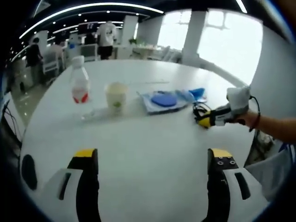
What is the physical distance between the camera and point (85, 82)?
18.6 cm

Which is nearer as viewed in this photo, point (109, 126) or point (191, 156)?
point (191, 156)

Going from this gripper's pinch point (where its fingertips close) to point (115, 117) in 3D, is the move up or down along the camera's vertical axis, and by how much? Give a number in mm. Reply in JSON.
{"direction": "up", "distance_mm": 26}

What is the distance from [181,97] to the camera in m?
0.415

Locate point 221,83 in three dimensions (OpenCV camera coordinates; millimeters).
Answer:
(895, -326, 1003)

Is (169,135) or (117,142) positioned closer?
(117,142)

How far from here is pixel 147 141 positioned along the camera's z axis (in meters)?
0.233

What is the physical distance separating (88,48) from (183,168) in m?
2.393

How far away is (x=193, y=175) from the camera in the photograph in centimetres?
17.2

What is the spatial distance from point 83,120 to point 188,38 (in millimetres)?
3435

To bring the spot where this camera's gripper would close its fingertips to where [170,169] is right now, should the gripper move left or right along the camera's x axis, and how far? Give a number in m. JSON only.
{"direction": "right", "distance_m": 0.044}

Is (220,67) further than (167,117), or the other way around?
(220,67)

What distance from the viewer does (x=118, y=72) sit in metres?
0.566

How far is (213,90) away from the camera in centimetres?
65.4

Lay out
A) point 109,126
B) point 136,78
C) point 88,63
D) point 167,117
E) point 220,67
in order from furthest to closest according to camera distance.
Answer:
point 220,67
point 88,63
point 136,78
point 167,117
point 109,126

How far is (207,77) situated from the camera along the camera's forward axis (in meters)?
1.007

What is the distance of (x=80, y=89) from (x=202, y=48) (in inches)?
120.10

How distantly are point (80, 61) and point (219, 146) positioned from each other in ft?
1.470

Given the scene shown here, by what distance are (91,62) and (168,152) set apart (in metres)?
0.967

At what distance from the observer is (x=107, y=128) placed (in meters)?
0.238

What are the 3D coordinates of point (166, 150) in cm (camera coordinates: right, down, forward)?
(3.5, 10.0, 22.0)

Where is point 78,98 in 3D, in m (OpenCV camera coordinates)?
(-0.180, -0.025, 0.190)

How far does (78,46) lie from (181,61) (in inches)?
85.35

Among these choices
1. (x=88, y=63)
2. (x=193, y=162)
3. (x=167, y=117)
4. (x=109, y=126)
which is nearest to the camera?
(x=193, y=162)

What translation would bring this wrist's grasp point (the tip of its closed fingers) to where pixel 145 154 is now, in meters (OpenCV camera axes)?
(-0.013, 0.052, 0.079)

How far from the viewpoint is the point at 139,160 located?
0.190 metres

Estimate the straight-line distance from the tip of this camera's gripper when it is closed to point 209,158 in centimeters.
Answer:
7.7
